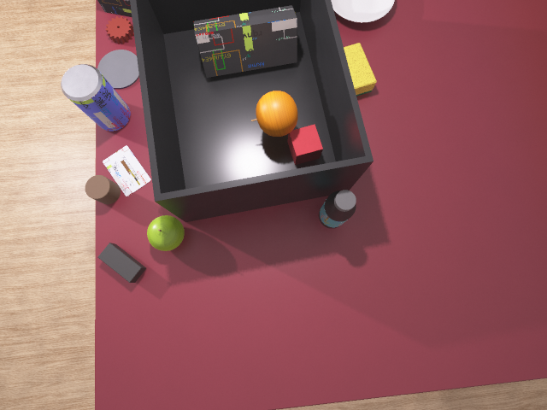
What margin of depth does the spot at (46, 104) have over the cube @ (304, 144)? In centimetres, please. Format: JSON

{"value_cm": 73.6}

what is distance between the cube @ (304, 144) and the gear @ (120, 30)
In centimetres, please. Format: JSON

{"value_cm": 44.1}

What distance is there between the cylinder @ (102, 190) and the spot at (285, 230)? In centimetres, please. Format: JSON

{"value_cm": 32.3}

